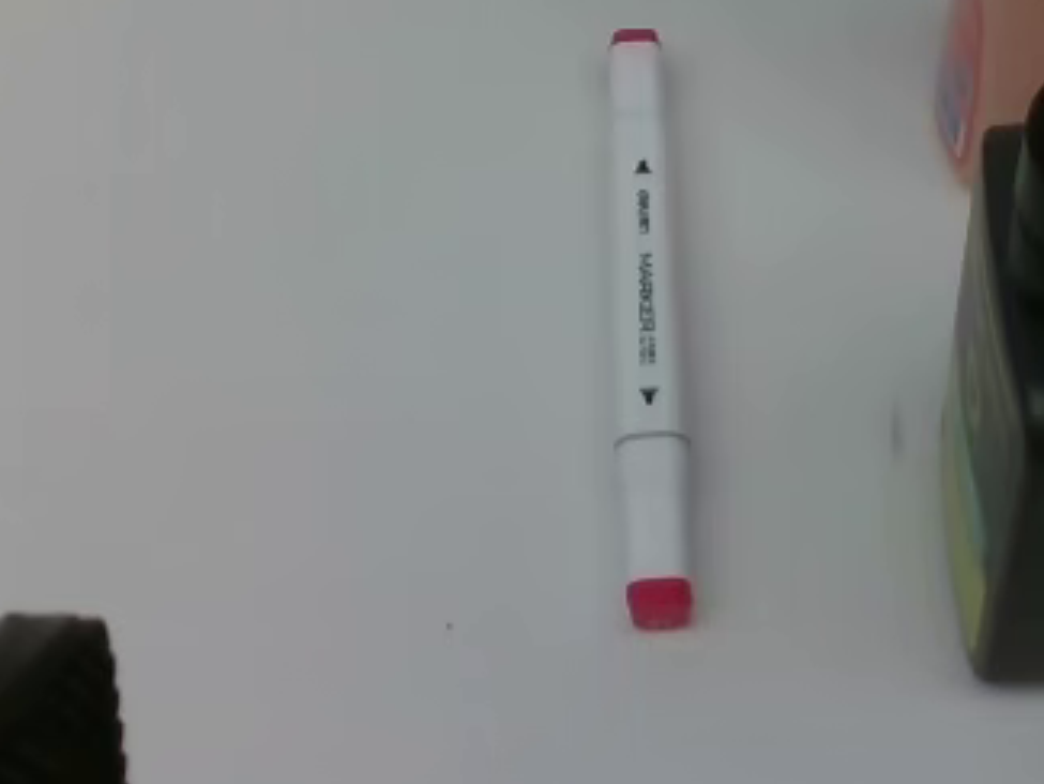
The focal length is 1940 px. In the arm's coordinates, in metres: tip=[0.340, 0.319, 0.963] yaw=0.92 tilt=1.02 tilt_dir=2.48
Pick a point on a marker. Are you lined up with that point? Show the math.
Marker: at (640, 322)
Spot straight below the gripper: below the picture
Error right in the picture ≈ -0.006 m
Error up in the picture ≈ 0.171 m
Picture right, in the arm's axes = (cos(yaw), sin(yaw)) = (cos(0.92), sin(0.92)) = (0.606, 0.796)
Picture up, in the arm's axes = (-sin(yaw), cos(yaw)) = (-0.796, 0.606)
Move = error right × picture right + error up × picture up = -0.006 × (0.606, 0.796) + 0.171 × (-0.796, 0.606) = (-0.140, 0.099) m
Target = tip + move = (0.340, 0.319) + (-0.140, 0.099) = (0.200, 0.418) m
Distance to move = √((-0.140)² + 0.099²) = 0.171 m
Lined up (within 0.02 m)? 0.171 ≥ 0.02, so no
